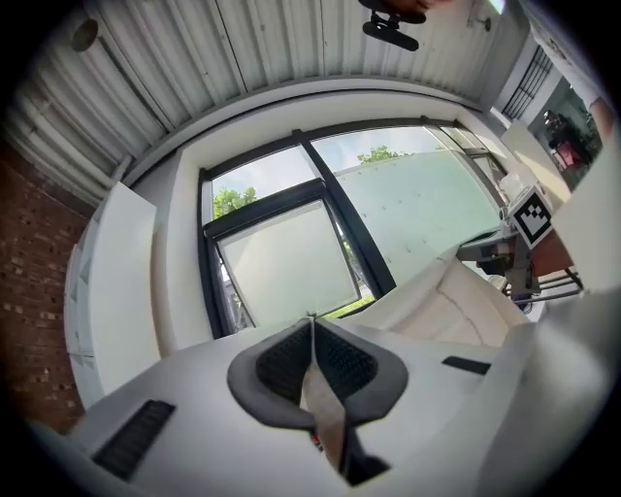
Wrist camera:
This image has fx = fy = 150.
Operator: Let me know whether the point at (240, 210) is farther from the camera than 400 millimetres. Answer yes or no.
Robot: yes
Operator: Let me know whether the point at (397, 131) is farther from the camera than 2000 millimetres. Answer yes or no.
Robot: no
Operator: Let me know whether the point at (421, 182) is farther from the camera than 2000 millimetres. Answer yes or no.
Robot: no
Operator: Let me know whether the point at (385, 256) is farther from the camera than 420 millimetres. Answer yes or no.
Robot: yes
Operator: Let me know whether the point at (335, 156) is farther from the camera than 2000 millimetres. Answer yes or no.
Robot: no
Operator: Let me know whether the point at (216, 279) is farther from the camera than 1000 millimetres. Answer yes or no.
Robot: no
